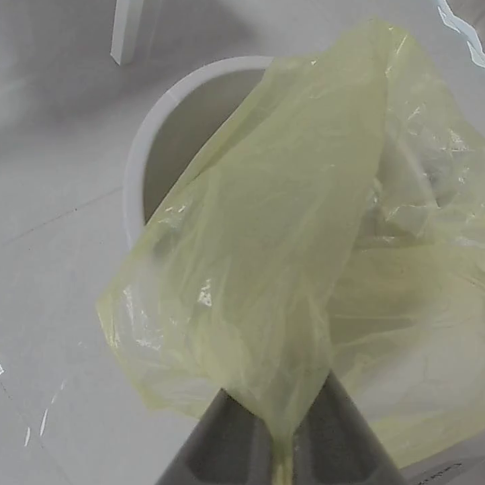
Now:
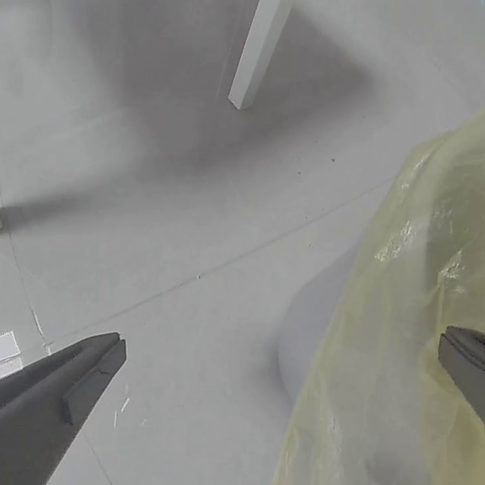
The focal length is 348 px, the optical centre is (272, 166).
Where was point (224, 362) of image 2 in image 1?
[97, 281]
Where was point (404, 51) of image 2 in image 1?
[298, 8]
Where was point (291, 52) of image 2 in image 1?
[179, 10]
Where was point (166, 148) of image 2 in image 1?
[53, 101]
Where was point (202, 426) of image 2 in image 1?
[80, 337]
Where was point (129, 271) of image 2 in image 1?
[18, 206]
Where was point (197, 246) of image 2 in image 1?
[76, 183]
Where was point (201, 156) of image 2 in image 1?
[83, 106]
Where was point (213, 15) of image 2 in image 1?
out of view
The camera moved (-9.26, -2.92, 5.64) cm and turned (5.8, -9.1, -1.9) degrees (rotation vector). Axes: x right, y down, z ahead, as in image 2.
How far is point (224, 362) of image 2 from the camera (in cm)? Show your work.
In image 1: (97, 281)
Lens distortion: too large to triangulate
Depth ≈ 29.9 cm
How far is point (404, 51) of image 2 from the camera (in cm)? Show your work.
In image 1: (298, 8)
Lens distortion: too large to triangulate
Depth ≈ 69.0 cm
